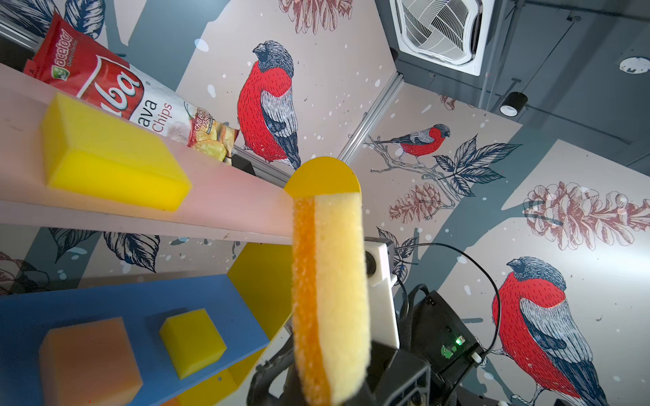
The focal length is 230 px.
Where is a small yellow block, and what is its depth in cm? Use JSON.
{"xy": [195, 344], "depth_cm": 36.2}
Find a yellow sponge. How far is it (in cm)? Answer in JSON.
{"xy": [107, 159], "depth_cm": 13.8}
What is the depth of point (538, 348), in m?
0.558
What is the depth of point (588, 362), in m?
0.519
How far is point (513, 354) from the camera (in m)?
0.576
